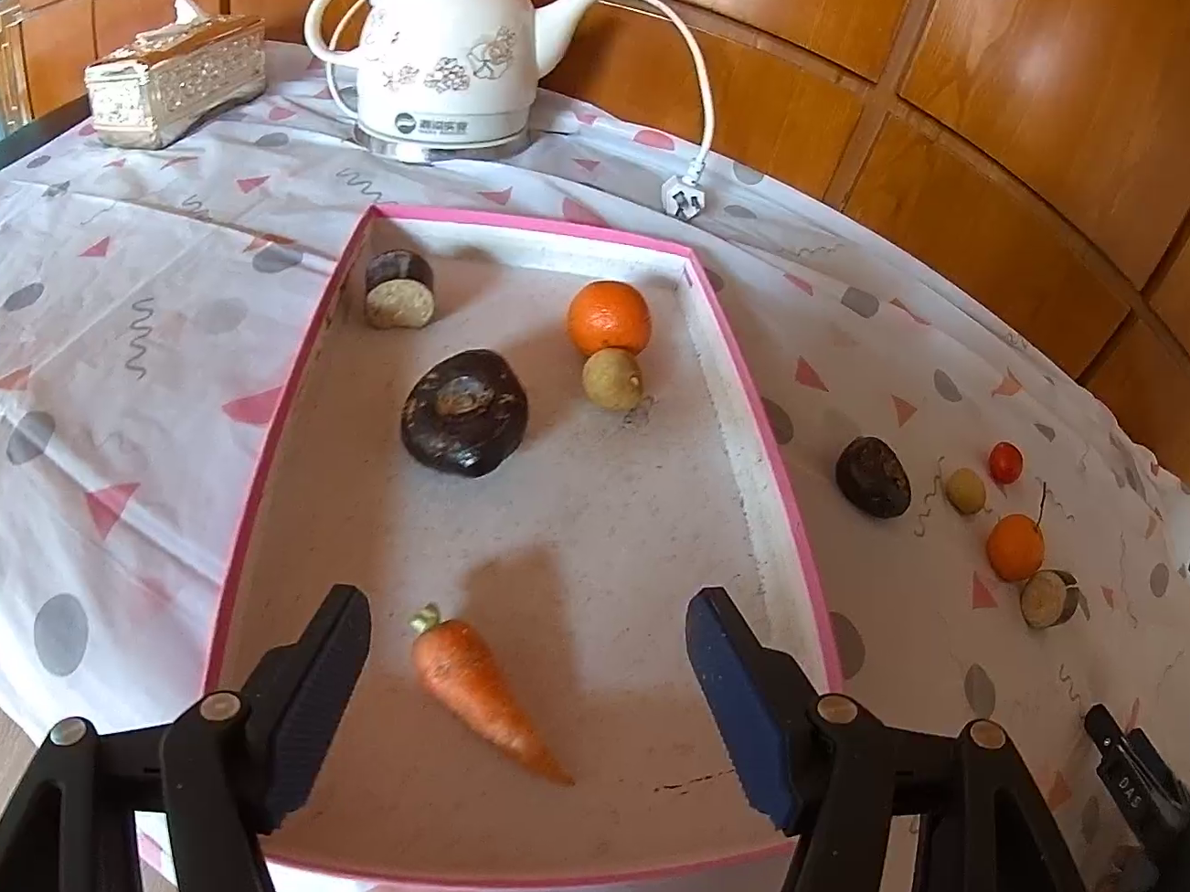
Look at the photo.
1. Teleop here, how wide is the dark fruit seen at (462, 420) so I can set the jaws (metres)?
0.05 metres
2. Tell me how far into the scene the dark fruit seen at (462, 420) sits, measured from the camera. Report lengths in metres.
0.20 metres
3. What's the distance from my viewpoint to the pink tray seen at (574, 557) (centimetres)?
20 centimetres
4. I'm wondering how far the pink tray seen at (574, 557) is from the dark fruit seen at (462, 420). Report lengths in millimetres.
62 millimetres
